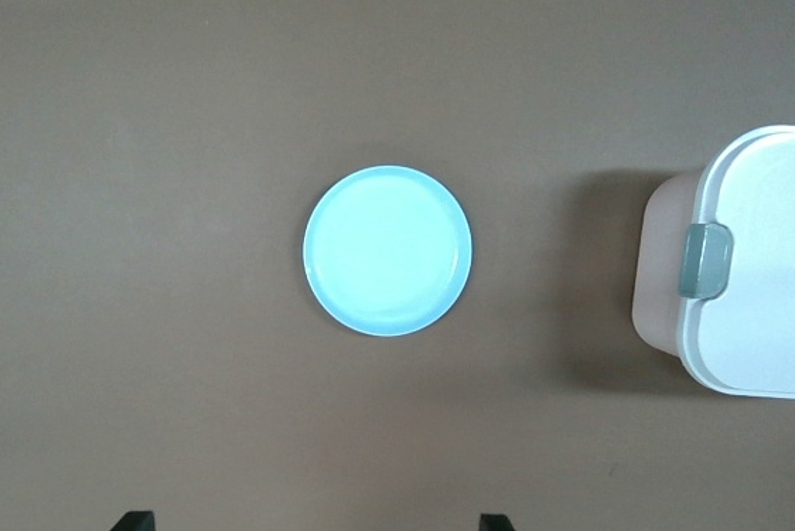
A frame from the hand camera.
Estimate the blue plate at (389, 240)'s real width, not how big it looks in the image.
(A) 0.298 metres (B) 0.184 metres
B
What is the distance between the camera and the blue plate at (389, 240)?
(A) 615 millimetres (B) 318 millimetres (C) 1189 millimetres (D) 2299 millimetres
A
